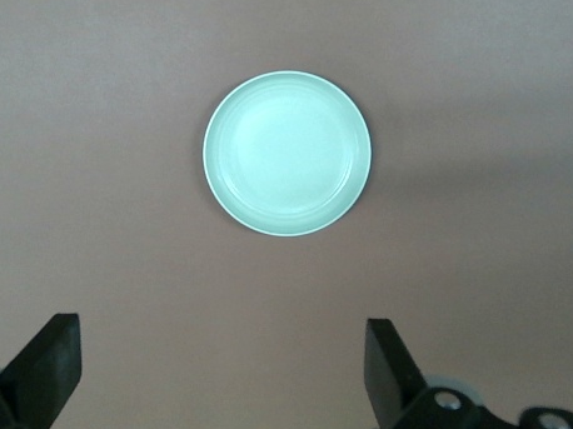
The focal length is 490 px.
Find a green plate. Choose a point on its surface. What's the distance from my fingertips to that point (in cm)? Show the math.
Where the fingertips would meet: pixel (223, 342), depth: about 16.4 cm
Green plate: pixel (288, 135), depth: about 59.6 cm
Ahead = object depth - fingertip depth = 59.6 - 16.4 = 43.2 cm
Right of the fingertips: about 5.2 cm
Down from the fingertips: about -9.1 cm
Total distance = sqrt(ahead^2 + right^2 + down^2) = sqrt(43.2^2 + 5.2^2 + (-9.1)^2) = 44.5 cm
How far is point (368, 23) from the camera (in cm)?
57.7
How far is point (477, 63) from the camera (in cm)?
58.2
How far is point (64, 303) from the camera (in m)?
0.642
